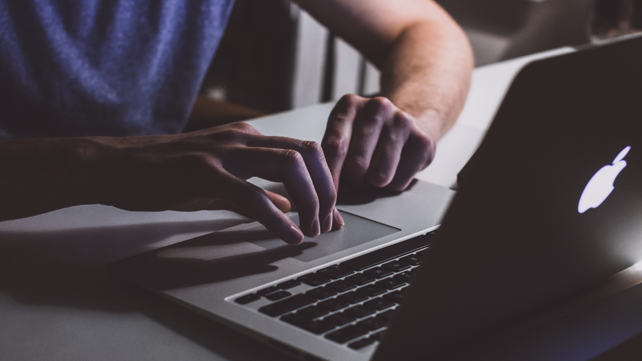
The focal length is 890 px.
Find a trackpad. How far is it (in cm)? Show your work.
Location: (330, 239)
Opposite edges: (237, 234), (399, 230)
Apparent size = sqrt((399 - 237)^2 + (234 - 230)^2) = 162 px
Real size: about 10.5 cm
Distance = focal length * real size / apparent size = 890 * 10.5 / 162 = 57.7 cm
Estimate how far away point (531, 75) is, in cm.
40.4
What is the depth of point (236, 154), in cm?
57.6
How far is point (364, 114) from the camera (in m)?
0.685
